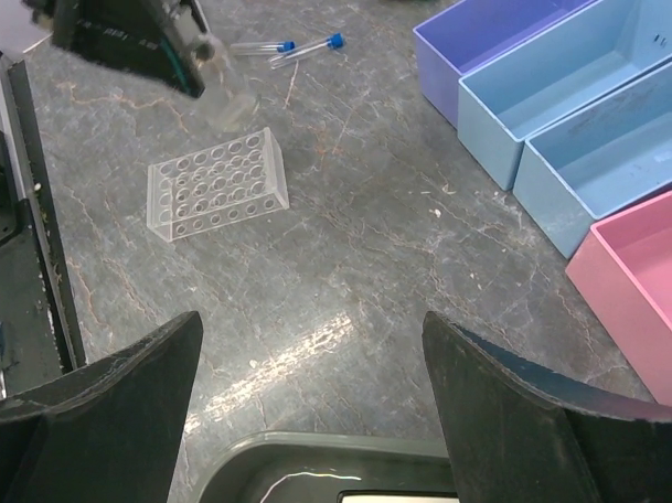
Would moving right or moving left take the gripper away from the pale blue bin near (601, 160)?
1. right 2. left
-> 2
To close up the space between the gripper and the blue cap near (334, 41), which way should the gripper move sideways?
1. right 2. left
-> 1
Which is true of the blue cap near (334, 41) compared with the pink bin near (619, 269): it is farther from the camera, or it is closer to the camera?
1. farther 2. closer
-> 1
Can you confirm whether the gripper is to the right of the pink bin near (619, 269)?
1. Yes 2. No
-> 2
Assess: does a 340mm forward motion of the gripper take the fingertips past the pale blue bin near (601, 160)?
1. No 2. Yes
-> 2
